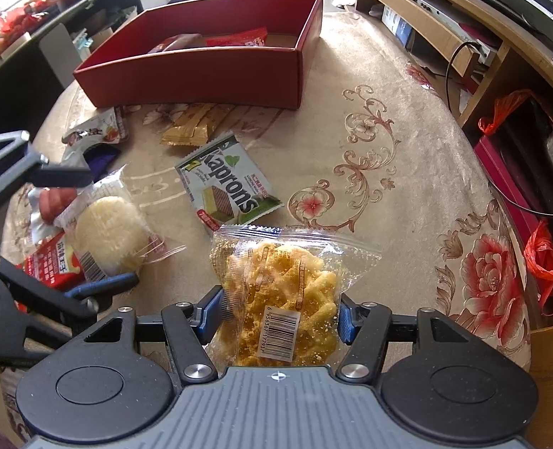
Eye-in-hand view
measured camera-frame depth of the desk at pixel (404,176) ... 20.6 centimeters.
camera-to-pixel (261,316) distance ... 10.7 centimeters.
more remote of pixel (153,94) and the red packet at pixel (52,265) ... Pixel (153,94).
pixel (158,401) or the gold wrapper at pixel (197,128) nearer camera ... Pixel (158,401).
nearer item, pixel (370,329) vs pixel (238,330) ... Pixel (370,329).
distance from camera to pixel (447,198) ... 19.5 centimeters.
